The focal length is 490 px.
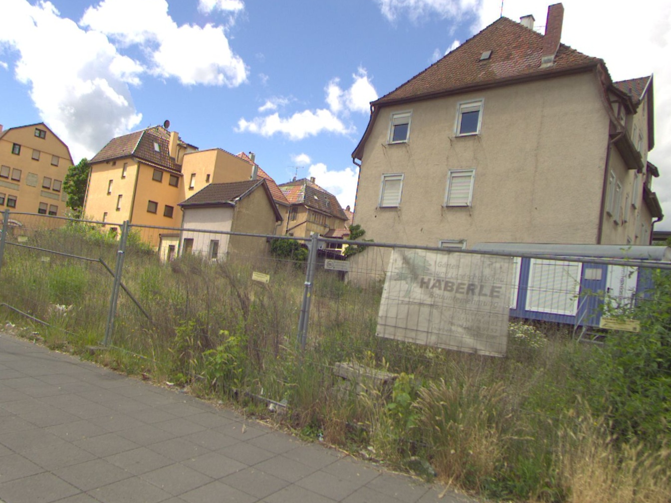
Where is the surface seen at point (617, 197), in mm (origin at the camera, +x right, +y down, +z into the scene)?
(10895, -1980, 20157)

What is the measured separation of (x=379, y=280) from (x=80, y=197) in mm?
44689

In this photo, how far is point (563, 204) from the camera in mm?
18956

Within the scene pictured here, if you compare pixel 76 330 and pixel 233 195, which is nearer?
pixel 76 330

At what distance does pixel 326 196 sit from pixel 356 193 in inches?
1857

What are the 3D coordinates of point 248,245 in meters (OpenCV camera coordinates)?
(-4.54, -0.29, 25.48)

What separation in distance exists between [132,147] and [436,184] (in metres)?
36.7

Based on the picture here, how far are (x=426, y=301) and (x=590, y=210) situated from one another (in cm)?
1606

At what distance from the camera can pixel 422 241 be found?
72.7 feet

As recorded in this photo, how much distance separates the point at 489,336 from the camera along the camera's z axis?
4495 mm

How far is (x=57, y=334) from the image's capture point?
709 cm

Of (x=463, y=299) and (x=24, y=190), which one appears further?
(x=24, y=190)

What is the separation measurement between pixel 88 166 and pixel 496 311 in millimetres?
60487

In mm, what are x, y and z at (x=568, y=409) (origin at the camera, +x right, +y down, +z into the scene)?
(2831, 1860, 6169)

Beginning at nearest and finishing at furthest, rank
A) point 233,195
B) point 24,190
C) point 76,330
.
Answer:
point 76,330 < point 233,195 < point 24,190

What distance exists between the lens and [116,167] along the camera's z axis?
162 feet

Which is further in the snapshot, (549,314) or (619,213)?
(619,213)

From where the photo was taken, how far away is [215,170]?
46.7m

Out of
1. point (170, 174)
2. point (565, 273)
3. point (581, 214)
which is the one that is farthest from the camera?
point (170, 174)

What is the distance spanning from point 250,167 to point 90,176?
61.4 ft

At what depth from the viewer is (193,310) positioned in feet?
26.6

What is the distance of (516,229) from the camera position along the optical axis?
65.0 ft

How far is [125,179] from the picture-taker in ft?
156
